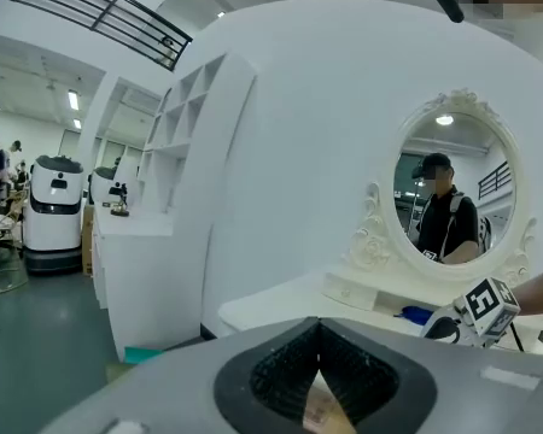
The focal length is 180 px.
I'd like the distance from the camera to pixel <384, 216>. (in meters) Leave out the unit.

0.537

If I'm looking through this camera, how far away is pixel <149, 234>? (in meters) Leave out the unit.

0.884

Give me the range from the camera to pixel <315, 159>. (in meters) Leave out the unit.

0.767

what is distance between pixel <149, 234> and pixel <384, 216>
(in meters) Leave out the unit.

1.069

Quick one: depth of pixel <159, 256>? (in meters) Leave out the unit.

0.932

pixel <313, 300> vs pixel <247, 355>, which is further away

pixel <313, 300>

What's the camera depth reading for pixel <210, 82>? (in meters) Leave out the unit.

1.147

